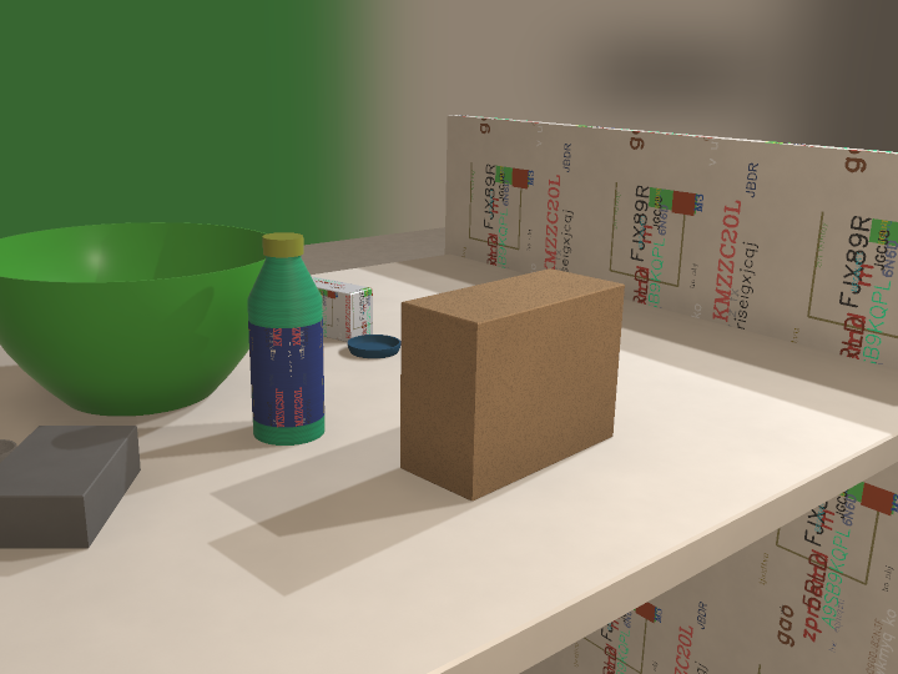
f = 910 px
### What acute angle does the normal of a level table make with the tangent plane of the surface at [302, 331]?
0 degrees

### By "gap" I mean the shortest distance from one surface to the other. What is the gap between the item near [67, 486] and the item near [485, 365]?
7 inches

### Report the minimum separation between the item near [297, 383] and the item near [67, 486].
4 inches

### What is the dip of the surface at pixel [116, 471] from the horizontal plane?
90 degrees

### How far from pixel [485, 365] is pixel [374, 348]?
14 inches

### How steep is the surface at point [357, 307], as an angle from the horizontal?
90 degrees

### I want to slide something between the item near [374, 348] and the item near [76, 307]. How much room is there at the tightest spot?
4 inches

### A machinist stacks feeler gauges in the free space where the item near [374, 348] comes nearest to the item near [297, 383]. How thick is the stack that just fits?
6 inches

